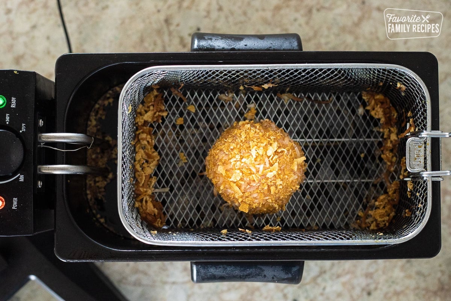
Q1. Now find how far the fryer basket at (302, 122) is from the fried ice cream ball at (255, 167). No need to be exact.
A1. Around 8 centimeters

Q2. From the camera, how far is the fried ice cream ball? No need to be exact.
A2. Around 34 centimeters

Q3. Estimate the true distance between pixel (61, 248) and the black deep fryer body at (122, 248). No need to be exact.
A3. Around 4 centimeters

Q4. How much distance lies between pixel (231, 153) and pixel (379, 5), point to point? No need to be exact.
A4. Around 21 centimeters

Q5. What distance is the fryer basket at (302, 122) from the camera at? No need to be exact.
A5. Around 40 centimeters

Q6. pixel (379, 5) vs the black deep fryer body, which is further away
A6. Pixel (379, 5)

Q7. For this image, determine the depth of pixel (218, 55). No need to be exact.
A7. Around 35 centimeters

